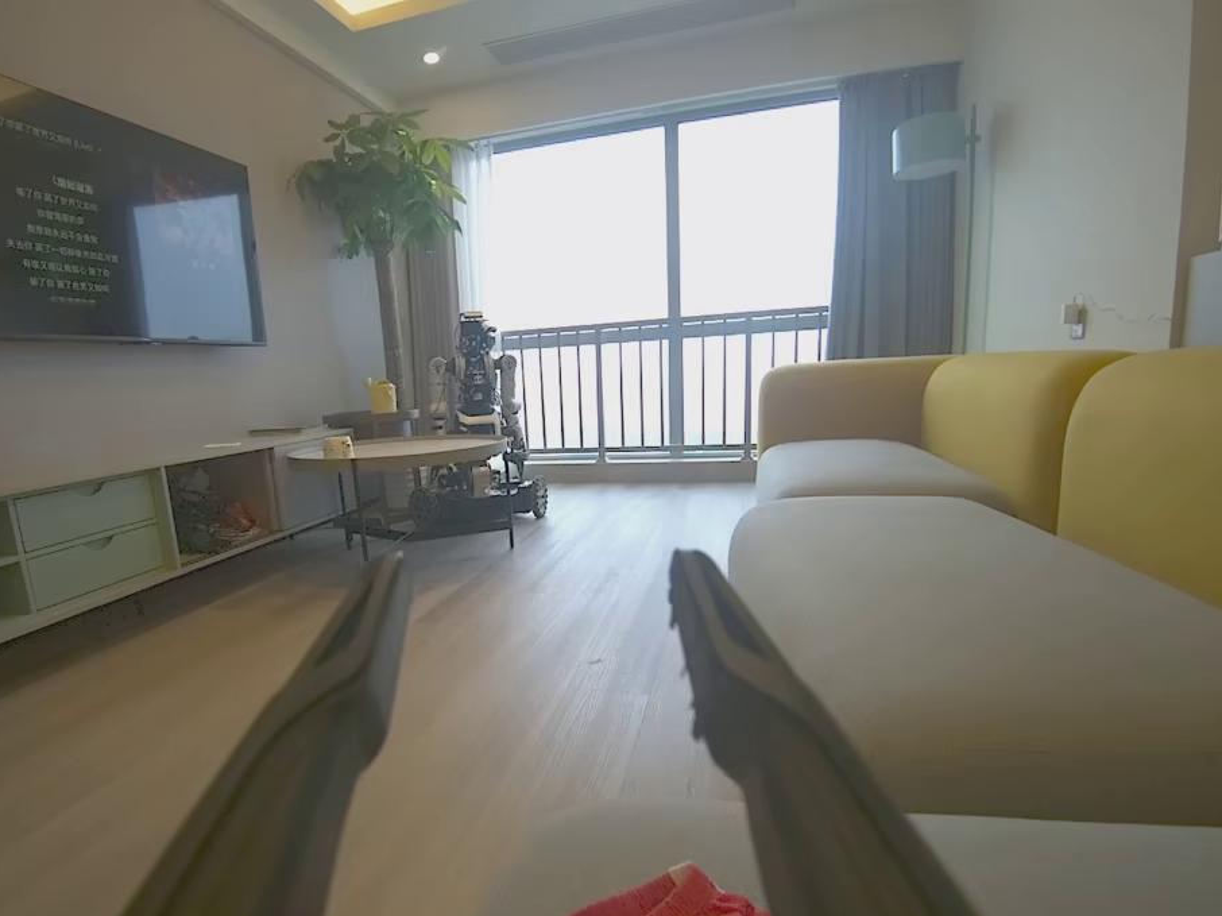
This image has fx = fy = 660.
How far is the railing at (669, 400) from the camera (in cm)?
409.4
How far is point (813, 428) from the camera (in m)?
2.87
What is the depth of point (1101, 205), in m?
1.86
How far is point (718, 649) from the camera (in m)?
0.08
